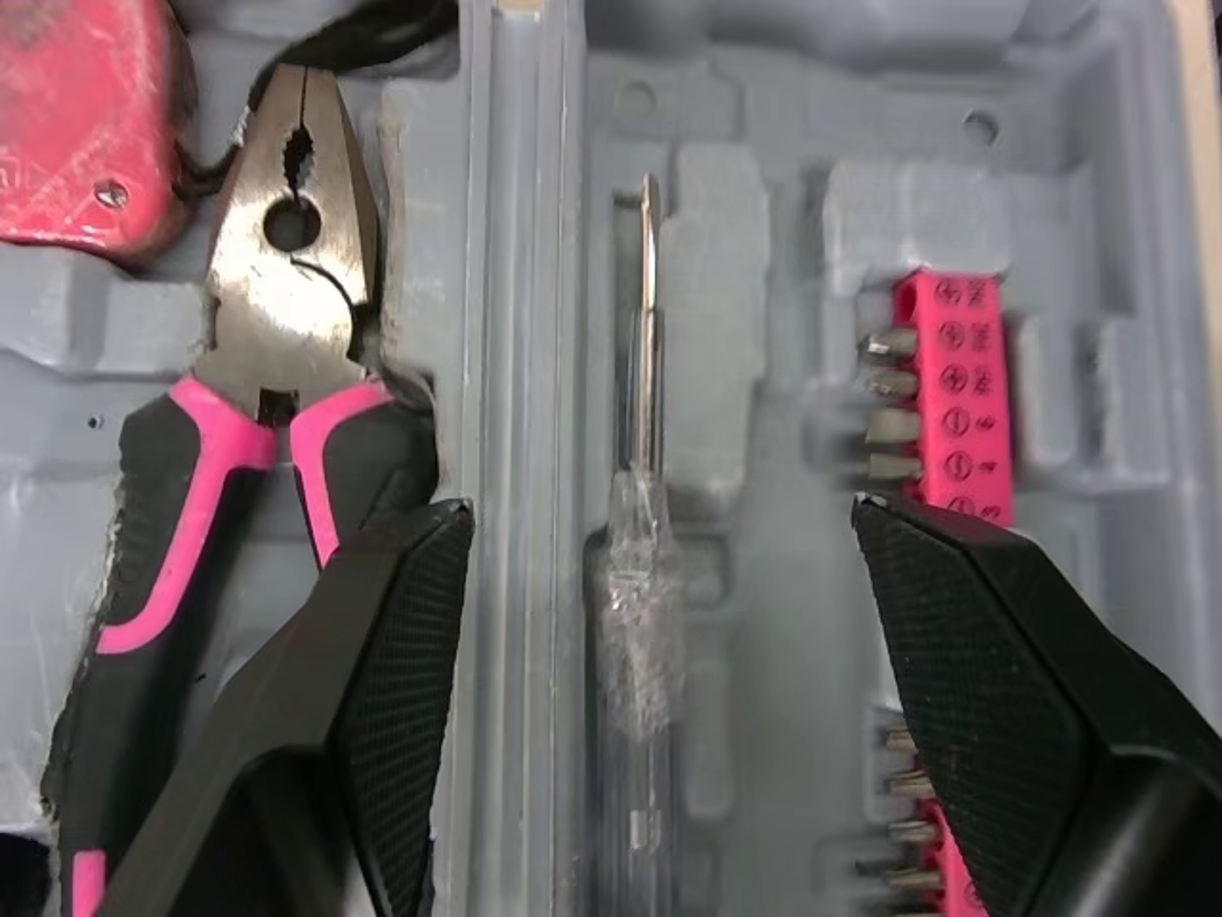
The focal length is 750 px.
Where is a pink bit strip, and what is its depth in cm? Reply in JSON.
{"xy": [235, 444], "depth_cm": 11.2}
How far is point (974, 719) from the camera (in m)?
0.074
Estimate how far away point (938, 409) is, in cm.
12.5
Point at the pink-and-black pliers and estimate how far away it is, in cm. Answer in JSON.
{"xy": [294, 247], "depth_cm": 12.1}
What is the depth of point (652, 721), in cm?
11.2
